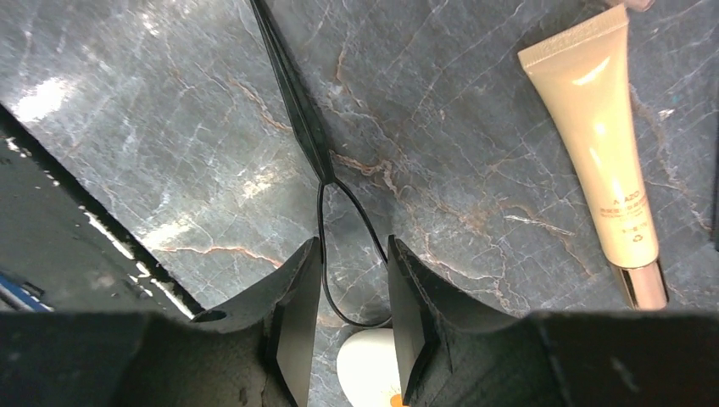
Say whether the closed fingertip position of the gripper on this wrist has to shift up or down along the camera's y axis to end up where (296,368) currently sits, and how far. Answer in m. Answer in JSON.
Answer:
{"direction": "down", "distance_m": 0.023}

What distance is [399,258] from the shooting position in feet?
0.381

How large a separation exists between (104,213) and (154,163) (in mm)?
36

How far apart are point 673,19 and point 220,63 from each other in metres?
0.150

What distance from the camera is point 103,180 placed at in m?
0.146

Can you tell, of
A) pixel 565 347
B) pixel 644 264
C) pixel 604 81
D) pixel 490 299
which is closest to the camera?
pixel 565 347

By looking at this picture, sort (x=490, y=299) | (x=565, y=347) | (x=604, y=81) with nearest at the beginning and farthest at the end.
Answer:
1. (x=565, y=347)
2. (x=604, y=81)
3. (x=490, y=299)

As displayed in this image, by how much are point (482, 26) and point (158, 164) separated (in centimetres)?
12.9

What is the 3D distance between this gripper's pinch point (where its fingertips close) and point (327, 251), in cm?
1.8

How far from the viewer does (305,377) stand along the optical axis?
10.6 centimetres

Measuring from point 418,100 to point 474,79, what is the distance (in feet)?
0.067

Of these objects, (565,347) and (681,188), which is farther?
(681,188)

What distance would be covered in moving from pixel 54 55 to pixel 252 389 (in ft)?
0.440

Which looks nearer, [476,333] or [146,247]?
[476,333]

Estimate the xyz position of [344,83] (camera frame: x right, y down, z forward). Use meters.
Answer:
(-0.005, -0.042, 0.128)

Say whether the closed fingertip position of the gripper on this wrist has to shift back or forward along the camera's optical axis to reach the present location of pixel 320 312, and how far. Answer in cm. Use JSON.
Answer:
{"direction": "forward", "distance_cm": 3.2}

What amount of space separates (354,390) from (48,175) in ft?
0.544

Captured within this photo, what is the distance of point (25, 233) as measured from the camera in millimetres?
157

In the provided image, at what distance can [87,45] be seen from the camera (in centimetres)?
12.2

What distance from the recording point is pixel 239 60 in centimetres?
12.4

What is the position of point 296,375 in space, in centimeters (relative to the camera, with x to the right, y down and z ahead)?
(-1.5, 4.1, 8.9)

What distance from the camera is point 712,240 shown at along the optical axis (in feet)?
0.526

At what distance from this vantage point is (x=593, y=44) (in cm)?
11.0

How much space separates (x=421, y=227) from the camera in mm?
157

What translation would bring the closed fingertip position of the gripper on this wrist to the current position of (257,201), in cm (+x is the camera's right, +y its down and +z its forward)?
(-4.0, -1.8, 0.1)

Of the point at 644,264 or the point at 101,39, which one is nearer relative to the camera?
the point at 101,39

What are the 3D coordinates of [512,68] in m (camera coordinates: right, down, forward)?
(0.053, -0.047, 0.126)
